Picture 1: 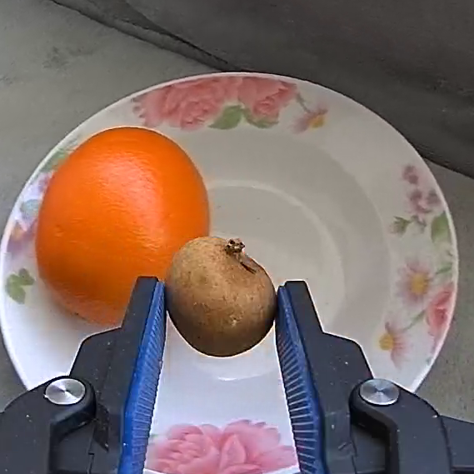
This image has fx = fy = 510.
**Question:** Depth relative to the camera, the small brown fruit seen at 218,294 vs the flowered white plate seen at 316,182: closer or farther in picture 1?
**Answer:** closer

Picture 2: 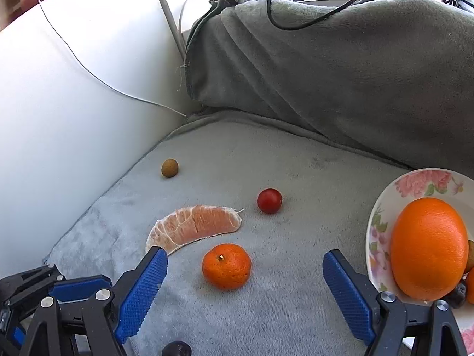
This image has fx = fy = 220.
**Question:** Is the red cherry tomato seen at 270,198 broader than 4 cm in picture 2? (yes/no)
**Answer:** No

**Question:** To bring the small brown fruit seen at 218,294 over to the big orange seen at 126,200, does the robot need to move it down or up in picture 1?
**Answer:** up

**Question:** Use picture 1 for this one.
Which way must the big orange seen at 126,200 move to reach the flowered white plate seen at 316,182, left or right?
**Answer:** right

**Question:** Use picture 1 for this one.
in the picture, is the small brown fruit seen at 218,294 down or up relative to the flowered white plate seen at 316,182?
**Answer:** down

